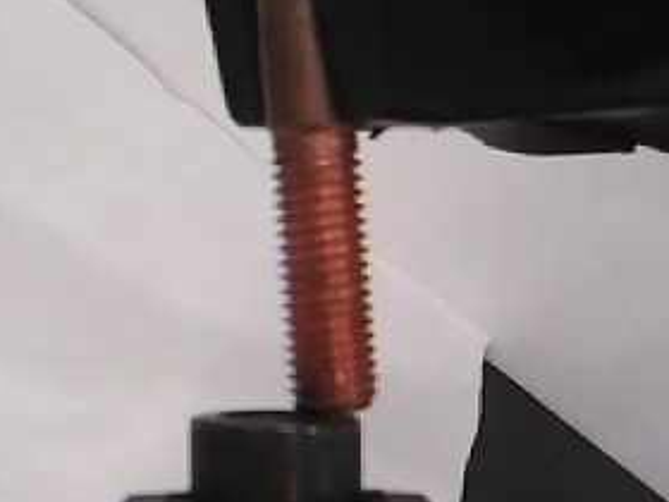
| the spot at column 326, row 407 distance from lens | 11.6 centimetres |
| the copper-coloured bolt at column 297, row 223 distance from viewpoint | 12.1 centimetres |
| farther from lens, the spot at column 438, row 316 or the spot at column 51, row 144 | the spot at column 438, row 316 |
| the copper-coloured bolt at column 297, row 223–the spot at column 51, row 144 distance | 56.4 centimetres |
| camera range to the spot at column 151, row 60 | 77.5 centimetres |
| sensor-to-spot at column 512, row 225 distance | 76.6 centimetres |
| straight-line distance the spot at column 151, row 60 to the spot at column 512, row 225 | 25.9 centimetres |
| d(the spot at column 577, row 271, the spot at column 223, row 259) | 23.3 centimetres |
